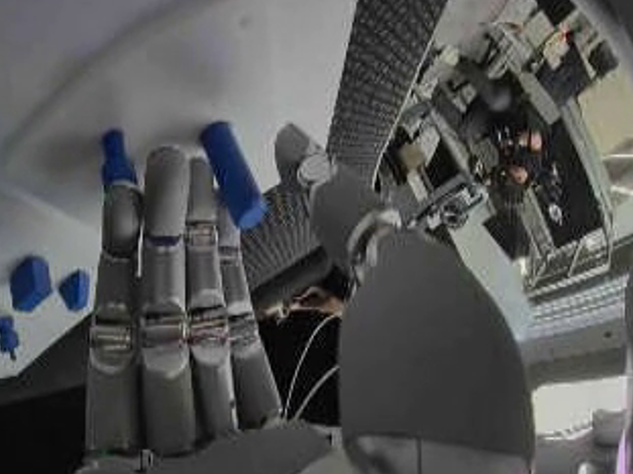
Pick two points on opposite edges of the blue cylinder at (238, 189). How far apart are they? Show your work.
True size: about 4.6 cm
Opposite edges: (210, 125), (255, 225)
Size in the image = sqrt((255 - 210)^2 + (225 - 125)^2) = 110 px
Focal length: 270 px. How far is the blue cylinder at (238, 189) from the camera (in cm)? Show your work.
Depth = focal length * true size / size in the image = 270 * 4.6 / 110 = 11.3 cm
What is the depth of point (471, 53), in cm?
187.7
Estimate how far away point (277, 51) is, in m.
0.111
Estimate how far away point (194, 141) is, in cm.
12.6
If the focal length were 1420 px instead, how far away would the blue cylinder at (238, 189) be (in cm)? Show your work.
Depth = focal length * true size / size in the image = 1420 * 4.6 / 110 = 59.4 cm
